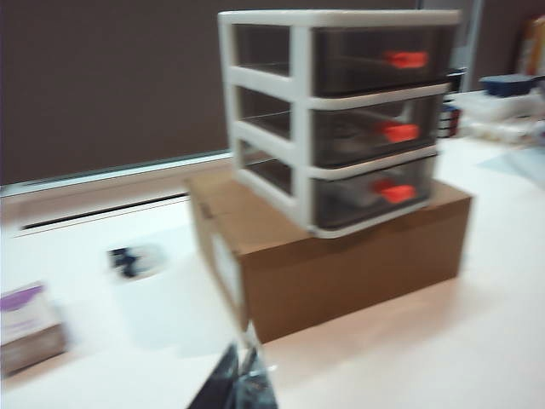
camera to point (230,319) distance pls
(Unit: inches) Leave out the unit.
13.6
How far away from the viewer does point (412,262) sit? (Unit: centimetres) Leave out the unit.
36.3
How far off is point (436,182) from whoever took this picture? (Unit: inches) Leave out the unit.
15.2
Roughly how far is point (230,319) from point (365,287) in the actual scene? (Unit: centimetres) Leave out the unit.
12.5
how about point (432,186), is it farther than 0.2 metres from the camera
Yes
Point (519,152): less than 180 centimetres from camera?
Yes
